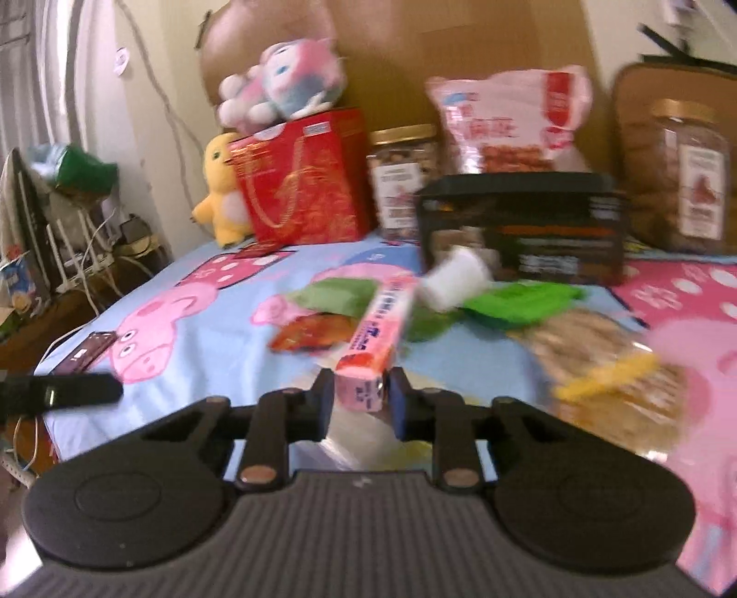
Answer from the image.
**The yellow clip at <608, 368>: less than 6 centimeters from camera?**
no

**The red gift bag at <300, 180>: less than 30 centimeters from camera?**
no

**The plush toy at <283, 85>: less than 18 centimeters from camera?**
no

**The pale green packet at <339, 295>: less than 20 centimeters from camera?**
no

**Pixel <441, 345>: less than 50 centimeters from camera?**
yes

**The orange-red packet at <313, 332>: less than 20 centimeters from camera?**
no

